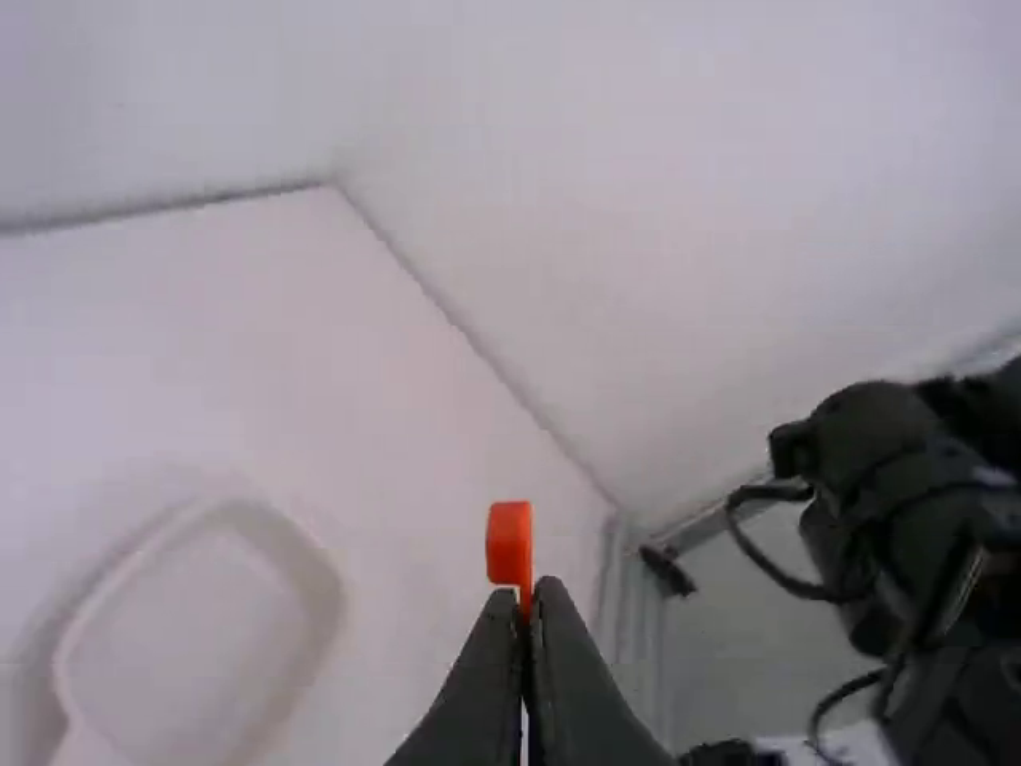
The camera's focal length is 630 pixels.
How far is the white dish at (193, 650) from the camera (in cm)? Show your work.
Actual span: about 16.9 cm
Opposite edges: (66, 631), (334, 631)
Span in the image = 334 - 66 = 268 px
Depth = focal length * actual span / span in the image = 630 * 16.9 / 268 = 39.7 cm
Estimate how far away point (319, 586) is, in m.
0.481
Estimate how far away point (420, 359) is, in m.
0.846
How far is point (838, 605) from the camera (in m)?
0.294
